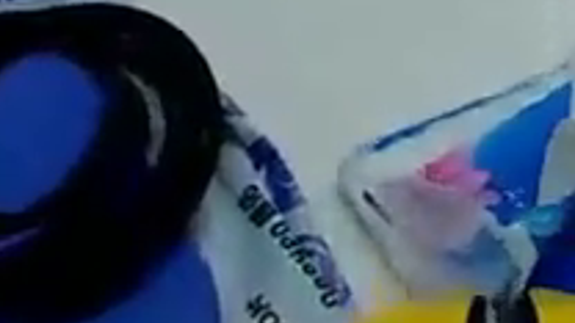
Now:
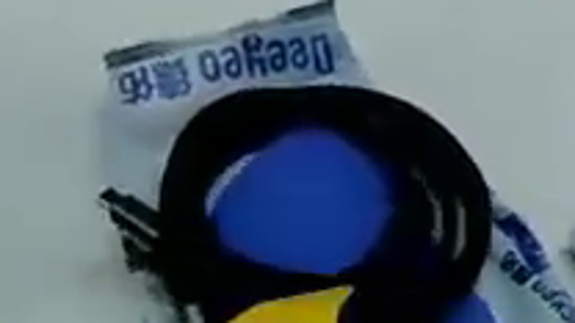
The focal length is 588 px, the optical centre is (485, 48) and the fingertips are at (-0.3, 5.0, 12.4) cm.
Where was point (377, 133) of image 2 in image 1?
[118, 53]
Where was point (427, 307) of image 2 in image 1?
[129, 255]
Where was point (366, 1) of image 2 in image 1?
out of view
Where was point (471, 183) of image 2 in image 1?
[204, 100]
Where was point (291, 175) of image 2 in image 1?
[12, 105]
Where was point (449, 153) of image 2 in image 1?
[192, 70]
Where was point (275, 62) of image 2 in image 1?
out of view
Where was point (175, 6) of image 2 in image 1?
out of view
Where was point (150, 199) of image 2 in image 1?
out of view
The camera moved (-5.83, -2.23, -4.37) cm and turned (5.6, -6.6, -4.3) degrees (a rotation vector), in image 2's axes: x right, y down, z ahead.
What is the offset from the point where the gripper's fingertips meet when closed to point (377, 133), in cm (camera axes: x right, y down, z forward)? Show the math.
In image 1: (118, 53)
Lens distortion: too large to triangulate
Depth ≈ 20.8 cm
Right of the camera = (x - centre x) · depth / focal length = (377 - 485) · 20.8 / 588 = -3.8 cm
Down from the camera = (y - centre y) · depth / focal length = (133 - 48) · 20.8 / 588 = 3.0 cm
Offset = (right, down, depth) - fingertips = (-3.8, 3.0, 20.8) - (-0.3, 5.0, 12.4) = (-3.5, -2.0, 8.4) cm
Would the fingertips close on that exact spot? no
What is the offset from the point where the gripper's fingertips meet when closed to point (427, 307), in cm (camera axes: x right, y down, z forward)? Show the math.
In image 1: (129, 255)
Lens distortion: too large to triangulate
Depth ≈ 15.8 cm
Right of the camera ≈ -1.7 cm
Down from the camera ≈ 7.5 cm
Offset = (right, down, depth) - fingertips = (-1.7, 7.5, 15.8) - (-0.3, 5.0, 12.4) = (-1.4, 2.5, 3.4) cm
Would the fingertips close on that exact spot? no
